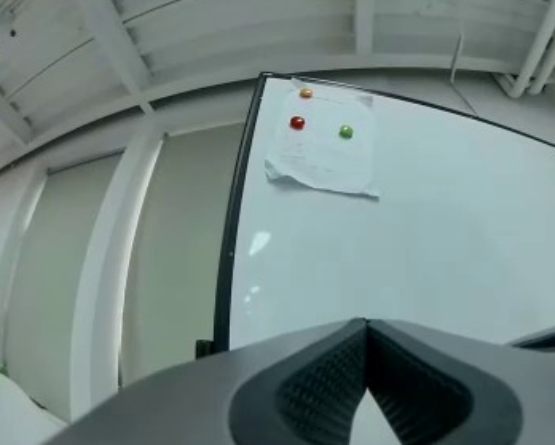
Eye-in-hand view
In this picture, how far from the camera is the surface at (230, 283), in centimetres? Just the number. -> 35
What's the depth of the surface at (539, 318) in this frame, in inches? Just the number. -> 11
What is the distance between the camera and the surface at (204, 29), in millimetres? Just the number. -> 1482
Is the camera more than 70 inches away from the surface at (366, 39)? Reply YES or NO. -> NO
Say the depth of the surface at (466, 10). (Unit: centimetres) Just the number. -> 93
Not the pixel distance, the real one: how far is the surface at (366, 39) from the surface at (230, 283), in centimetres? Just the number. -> 161
